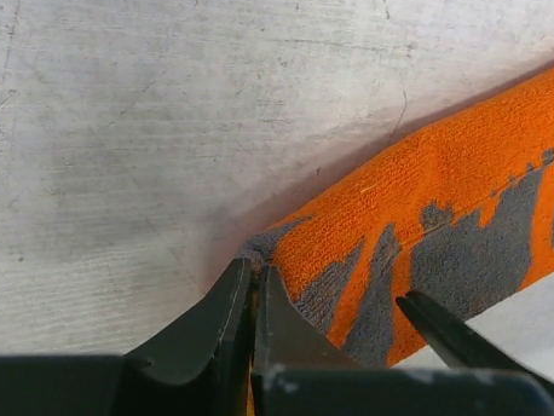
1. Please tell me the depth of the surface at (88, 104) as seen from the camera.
roughly 13.5 centimetres
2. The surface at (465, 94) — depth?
roughly 19.3 centimetres
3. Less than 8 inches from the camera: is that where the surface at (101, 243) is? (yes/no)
yes
